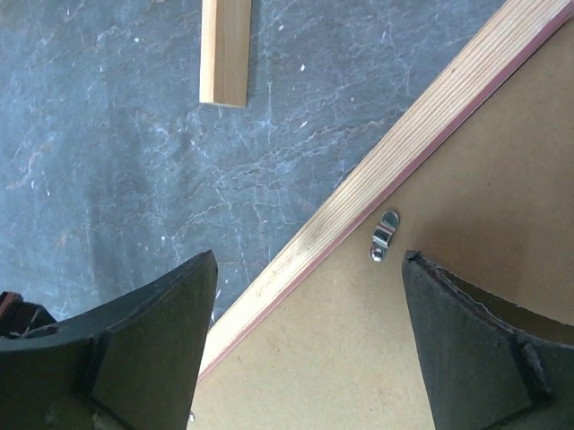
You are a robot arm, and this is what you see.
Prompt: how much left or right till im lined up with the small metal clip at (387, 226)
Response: 32 mm right

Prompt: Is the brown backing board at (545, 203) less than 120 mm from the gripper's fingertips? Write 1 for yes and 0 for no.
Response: 1

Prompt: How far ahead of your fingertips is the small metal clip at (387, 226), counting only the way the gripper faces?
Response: approximately 17 mm

